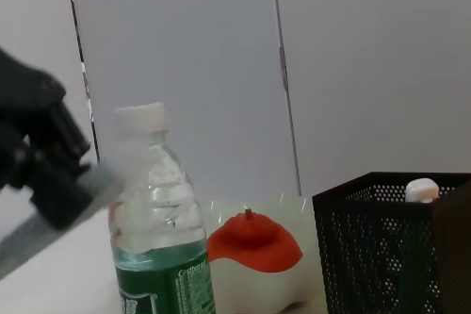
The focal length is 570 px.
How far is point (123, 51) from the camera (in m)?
0.831
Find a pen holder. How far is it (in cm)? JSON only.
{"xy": [401, 261], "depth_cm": 30.4}
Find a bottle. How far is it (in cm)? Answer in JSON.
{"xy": [156, 223], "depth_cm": 33.4}
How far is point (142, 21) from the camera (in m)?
0.787
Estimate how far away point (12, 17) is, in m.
0.849
